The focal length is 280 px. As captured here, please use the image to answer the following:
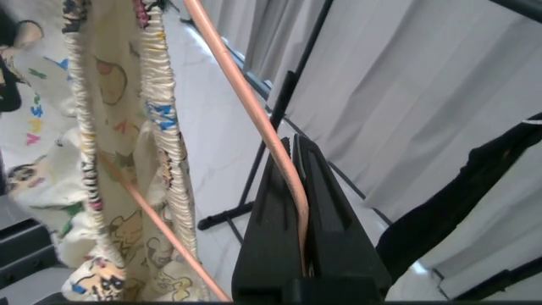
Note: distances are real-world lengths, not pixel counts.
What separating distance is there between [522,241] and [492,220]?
119 millimetres

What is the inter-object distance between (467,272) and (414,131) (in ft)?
2.301

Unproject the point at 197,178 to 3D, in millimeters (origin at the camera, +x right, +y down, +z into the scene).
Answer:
(-360, 130, 1383)

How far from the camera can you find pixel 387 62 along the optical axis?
1.385 meters

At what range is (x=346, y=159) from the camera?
5.605 feet

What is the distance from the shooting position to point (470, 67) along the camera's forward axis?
1.140 metres

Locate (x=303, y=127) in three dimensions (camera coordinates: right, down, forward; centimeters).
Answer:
(23.9, -17.4, 190.6)

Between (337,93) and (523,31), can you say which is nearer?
(523,31)

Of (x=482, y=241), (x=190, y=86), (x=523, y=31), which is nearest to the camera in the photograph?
(x=523, y=31)

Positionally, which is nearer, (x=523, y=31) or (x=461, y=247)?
(x=523, y=31)

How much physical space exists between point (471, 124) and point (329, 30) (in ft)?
2.894

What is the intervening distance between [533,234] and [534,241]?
32 millimetres

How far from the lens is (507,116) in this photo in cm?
108.6

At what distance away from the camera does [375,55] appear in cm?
139.9

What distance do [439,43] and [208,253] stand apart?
4.438 ft

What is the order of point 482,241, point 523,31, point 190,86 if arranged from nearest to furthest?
point 523,31
point 482,241
point 190,86

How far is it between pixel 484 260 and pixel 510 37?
0.944 m

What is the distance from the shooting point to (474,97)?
115.3 cm

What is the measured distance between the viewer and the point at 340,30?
1.528 metres

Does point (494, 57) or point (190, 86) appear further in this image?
point (190, 86)

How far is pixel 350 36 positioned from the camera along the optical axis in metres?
1.494

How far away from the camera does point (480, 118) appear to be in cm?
115.6

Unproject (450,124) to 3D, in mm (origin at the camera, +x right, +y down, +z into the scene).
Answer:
(833, -127, 1249)
